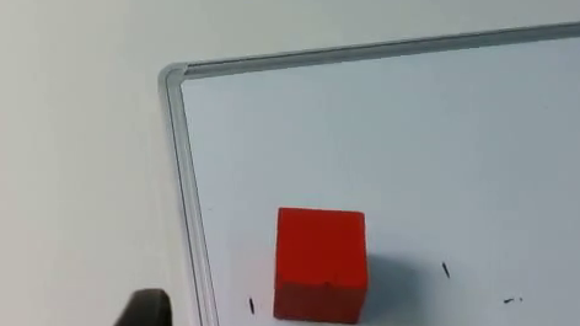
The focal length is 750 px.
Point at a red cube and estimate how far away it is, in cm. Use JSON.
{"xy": [320, 252], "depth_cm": 41.9}
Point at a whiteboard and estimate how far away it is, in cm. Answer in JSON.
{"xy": [462, 149], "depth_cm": 53.2}
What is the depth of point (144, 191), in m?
0.51
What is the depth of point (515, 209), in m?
0.50
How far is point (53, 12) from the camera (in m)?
0.63
